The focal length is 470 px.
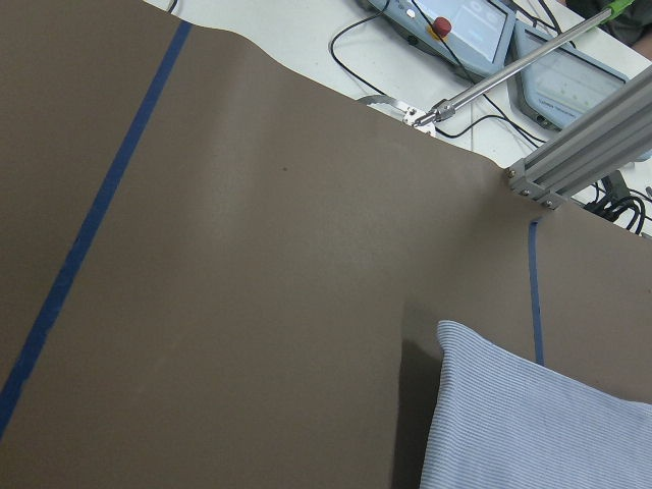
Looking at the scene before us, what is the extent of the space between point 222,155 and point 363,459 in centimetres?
25.6

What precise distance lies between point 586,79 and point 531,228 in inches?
21.09

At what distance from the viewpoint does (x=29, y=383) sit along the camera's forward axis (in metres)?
0.27

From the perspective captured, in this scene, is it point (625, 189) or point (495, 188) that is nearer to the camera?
point (495, 188)

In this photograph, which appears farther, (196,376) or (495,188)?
(495,188)

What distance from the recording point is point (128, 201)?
1.107 feet

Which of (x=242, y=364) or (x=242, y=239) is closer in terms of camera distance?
(x=242, y=364)

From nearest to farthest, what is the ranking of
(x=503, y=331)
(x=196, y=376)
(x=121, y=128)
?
1. (x=196, y=376)
2. (x=121, y=128)
3. (x=503, y=331)

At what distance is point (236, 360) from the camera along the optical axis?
0.32m

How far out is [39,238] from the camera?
30.3 centimetres

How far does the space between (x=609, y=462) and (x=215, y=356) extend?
367 mm

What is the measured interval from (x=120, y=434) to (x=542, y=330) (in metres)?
0.38

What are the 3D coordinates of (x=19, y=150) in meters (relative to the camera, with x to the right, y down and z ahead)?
(-0.208, -0.066, 0.321)

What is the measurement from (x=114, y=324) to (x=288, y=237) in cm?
14.3

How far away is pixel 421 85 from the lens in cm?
71.1

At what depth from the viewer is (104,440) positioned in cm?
27.2

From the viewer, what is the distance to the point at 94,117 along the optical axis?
1.160ft

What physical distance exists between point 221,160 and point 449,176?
0.785ft

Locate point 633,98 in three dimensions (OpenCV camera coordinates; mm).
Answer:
(263, -128, 404)

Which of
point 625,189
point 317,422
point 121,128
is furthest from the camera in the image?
point 625,189

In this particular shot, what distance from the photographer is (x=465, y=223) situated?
474 mm

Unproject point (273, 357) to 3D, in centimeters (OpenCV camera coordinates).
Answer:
(-3.7, 7.8, 33.5)

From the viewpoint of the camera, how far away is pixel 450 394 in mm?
350
